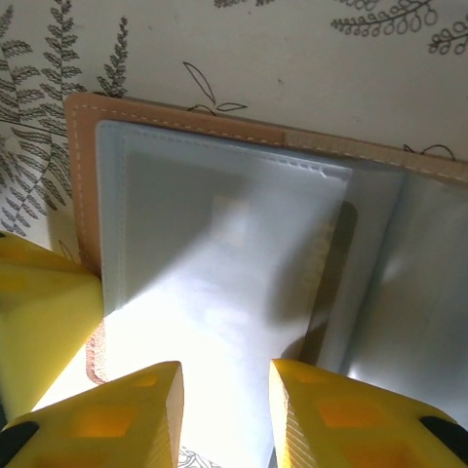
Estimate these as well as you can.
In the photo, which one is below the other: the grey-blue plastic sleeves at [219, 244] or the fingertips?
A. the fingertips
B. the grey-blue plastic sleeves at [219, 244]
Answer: A
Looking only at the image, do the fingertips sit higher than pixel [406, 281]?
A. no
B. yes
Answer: A
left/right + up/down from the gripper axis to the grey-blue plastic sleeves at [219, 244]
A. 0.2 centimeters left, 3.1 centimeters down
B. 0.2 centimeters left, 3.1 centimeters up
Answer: B
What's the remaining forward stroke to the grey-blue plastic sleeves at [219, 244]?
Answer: 1.1 centimeters
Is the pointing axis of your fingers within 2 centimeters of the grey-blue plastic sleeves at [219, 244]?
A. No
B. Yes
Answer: A
